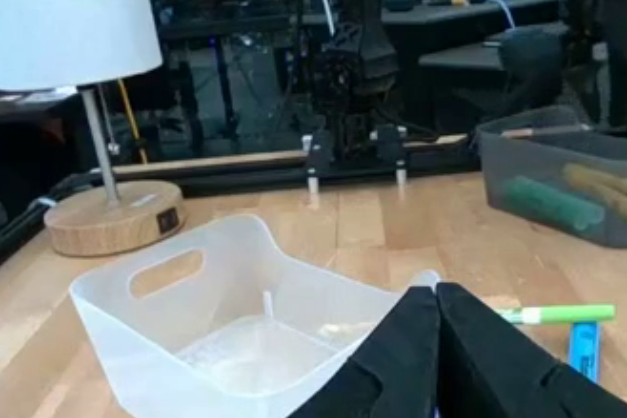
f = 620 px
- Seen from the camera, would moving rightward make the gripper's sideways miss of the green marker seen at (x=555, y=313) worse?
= no
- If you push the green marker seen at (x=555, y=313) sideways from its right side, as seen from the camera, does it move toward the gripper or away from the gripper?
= toward the gripper
